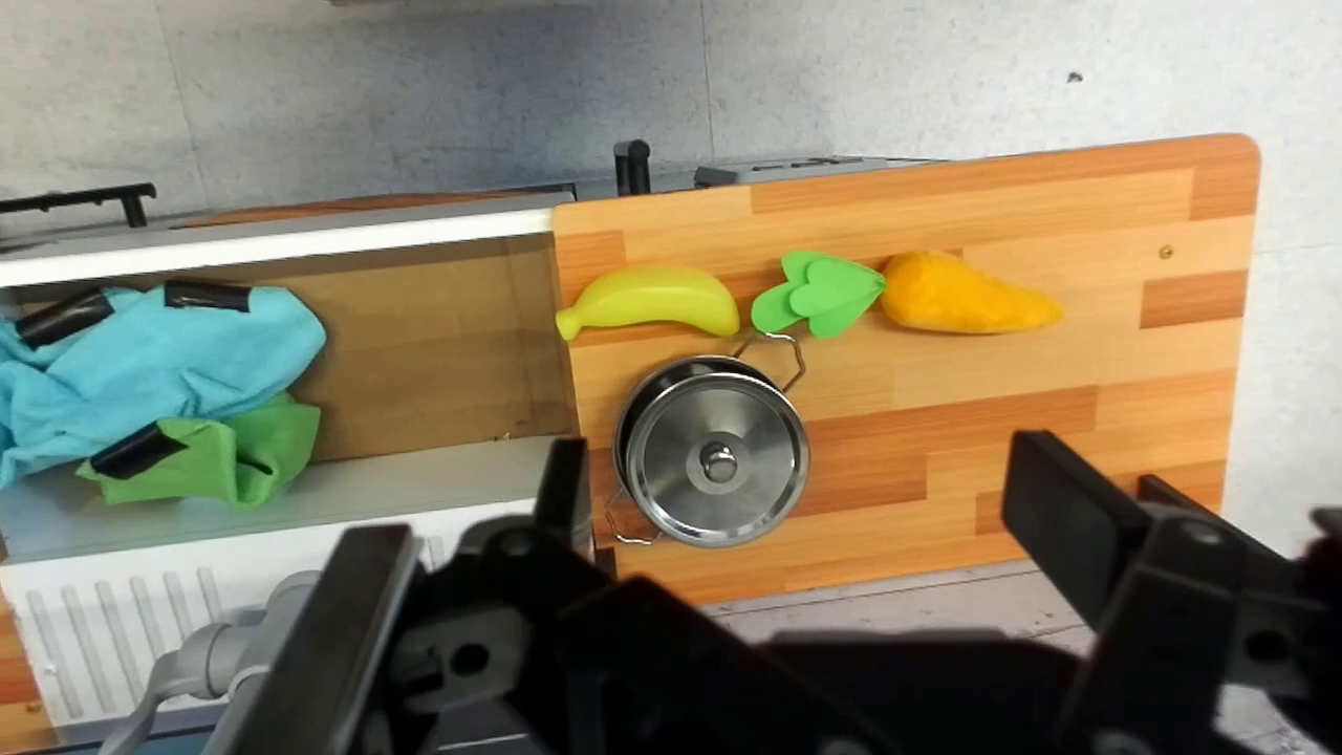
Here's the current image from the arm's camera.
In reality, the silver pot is 104 mm wide.
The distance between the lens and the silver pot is 408 mm.
